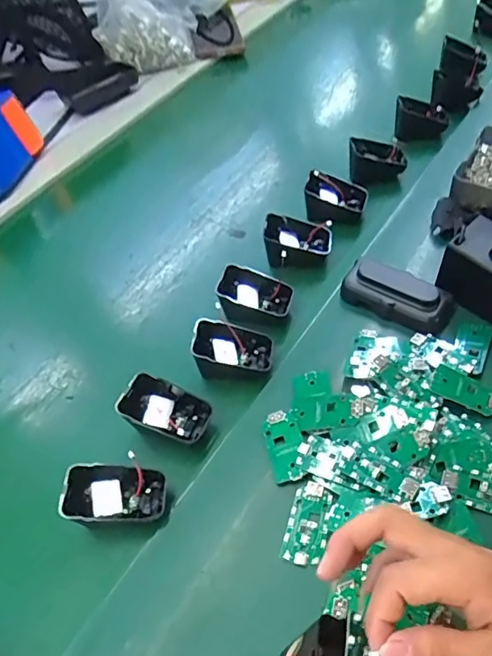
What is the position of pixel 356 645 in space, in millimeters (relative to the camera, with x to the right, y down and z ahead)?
(53, 157, 220)

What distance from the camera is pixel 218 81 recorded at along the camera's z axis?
90.4cm

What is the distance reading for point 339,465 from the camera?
377 mm

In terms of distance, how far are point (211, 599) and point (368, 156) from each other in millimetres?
519

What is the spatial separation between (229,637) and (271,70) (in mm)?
1185

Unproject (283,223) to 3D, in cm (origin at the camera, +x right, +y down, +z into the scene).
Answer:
(4.6, -10.3, 57.7)

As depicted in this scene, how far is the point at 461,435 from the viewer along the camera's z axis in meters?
0.39

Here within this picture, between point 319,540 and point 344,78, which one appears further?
point 344,78

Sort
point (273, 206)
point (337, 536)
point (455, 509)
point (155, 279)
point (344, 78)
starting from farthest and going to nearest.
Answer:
point (344, 78), point (273, 206), point (155, 279), point (455, 509), point (337, 536)

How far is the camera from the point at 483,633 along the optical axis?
0.656 feet

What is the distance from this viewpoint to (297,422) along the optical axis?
1.369ft

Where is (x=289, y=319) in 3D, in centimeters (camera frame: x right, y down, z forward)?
(4.8, -0.3, 52.9)

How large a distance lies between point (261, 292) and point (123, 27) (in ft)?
1.86

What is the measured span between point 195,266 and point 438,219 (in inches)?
10.51

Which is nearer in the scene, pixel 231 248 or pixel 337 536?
pixel 337 536

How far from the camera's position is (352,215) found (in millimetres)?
593

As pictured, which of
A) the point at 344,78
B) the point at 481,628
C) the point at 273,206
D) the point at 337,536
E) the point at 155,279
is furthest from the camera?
the point at 344,78

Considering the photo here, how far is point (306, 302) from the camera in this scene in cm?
54.1

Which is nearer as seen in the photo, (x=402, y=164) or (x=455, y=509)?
(x=455, y=509)

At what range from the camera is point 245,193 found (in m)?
0.67

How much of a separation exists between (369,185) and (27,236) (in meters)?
0.45

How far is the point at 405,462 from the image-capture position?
0.37 metres

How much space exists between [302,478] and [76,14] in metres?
0.80
